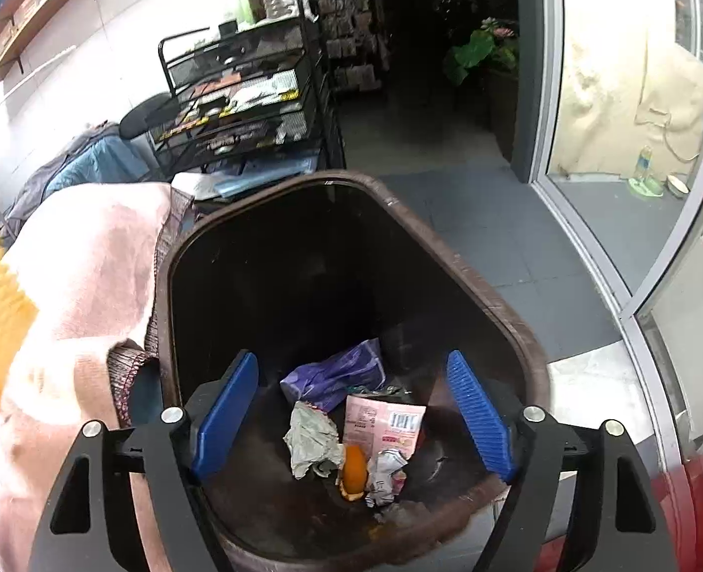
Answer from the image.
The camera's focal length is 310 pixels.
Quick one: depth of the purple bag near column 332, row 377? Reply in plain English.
Approximately 0.415 m.
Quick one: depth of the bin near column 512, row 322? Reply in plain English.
Approximately 0.156 m.
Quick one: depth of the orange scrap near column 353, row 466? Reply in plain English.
Approximately 0.348 m.
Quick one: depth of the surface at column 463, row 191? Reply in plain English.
Approximately 1.311 m.
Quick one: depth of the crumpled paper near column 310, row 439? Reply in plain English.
Approximately 0.310 m.
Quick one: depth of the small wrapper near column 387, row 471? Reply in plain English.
Approximately 0.341 m.
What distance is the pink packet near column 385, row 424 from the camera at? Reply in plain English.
0.362 m.
